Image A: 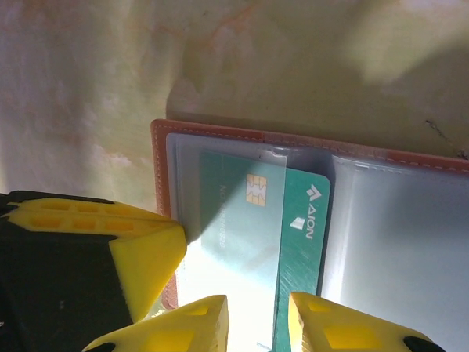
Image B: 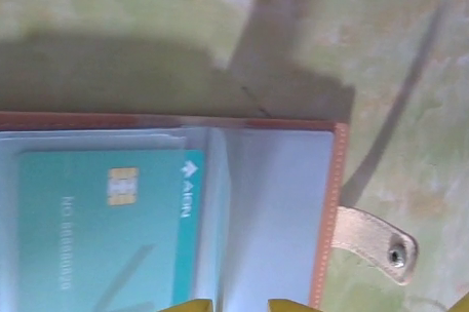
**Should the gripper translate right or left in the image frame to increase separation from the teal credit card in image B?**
Right.

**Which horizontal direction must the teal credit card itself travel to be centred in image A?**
Left.

